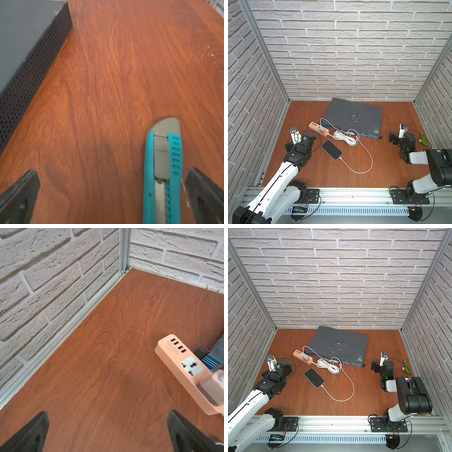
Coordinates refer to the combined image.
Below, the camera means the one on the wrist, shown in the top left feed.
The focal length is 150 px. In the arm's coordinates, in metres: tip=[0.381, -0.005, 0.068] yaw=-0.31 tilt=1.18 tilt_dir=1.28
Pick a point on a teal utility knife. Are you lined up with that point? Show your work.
Teal utility knife: at (163, 169)
Going straight down, the gripper lands at: (119, 196)
Gap right in the image ~ 0.040 m
Gap up in the image ~ 0.017 m
Image right, in the arm's axes = (cos(yaw), sin(yaw)) = (cos(-0.31), sin(-0.31)) = (0.952, -0.305)
Image up, in the arm's axes = (-sin(yaw), cos(yaw)) = (0.305, 0.952)
Move = gap right * image right + gap up * image up = 0.040 * (0.952, -0.305) + 0.017 * (0.305, 0.952) = (0.043, 0.004) m
Goal = tip + move = (0.381, -0.005) + (0.043, 0.004) = (0.424, -0.001) m
Length of the move = sqrt(0.043**2 + 0.004**2) = 0.043 m
Lined up (within 0.02 m)? 0.043 >= 0.02, so no
